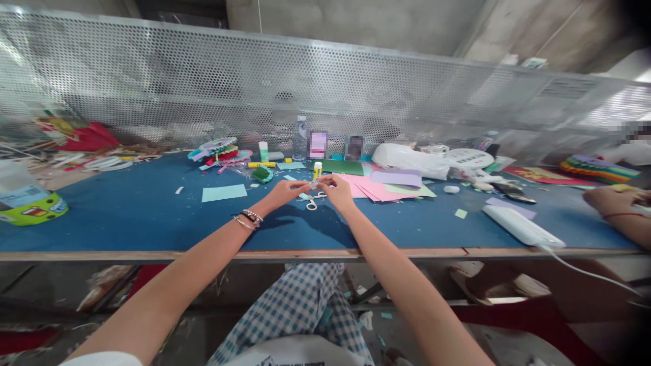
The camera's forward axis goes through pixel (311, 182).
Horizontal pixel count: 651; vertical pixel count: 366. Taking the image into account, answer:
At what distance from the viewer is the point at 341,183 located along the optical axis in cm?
36.0

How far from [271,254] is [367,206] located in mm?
286

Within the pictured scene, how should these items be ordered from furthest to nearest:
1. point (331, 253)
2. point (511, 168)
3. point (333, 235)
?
point (511, 168), point (333, 235), point (331, 253)

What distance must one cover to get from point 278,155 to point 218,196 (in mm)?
348

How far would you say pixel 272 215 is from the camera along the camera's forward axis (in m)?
0.388

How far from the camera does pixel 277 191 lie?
34.3 centimetres

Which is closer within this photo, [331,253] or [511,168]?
[331,253]

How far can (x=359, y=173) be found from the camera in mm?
639

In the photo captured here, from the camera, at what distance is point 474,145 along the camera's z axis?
73.7 cm

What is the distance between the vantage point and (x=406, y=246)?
0.336 meters

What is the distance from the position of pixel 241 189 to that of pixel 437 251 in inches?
20.48

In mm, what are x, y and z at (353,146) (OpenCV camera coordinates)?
(193, -224, 737)

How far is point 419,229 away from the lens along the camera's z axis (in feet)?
1.257

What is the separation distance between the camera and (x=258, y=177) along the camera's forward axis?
0.531 m

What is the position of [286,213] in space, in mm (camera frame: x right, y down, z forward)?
(-63, 102, 396)

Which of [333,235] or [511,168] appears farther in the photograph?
[511,168]

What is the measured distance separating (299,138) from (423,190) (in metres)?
0.546

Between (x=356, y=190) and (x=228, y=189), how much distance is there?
0.394 metres

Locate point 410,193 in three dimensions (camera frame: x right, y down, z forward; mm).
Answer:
(320, 44, 518)

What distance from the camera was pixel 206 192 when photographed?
445mm

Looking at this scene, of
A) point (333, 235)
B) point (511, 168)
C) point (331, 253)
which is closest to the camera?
point (331, 253)

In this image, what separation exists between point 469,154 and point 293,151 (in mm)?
752
